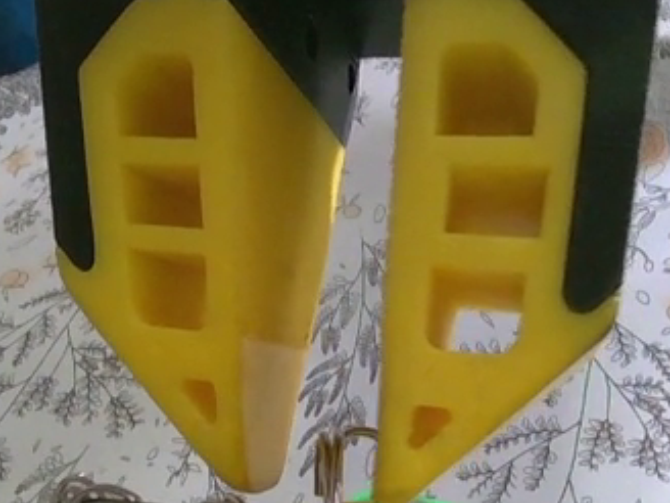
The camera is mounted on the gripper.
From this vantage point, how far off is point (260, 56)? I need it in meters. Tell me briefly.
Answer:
Point (260, 56) appears at a camera distance of 0.101 m.
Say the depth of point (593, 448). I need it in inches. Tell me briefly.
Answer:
The camera is separated from point (593, 448) by 9.9 in.
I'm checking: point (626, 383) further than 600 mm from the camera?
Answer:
Nope.
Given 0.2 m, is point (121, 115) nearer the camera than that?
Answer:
Yep.
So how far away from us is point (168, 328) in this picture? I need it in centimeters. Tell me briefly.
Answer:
The distance between the lens and point (168, 328) is 10.1 cm.
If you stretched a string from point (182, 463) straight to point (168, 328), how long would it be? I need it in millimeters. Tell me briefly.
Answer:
The real-world distance between point (182, 463) and point (168, 328) is approximately 181 mm.
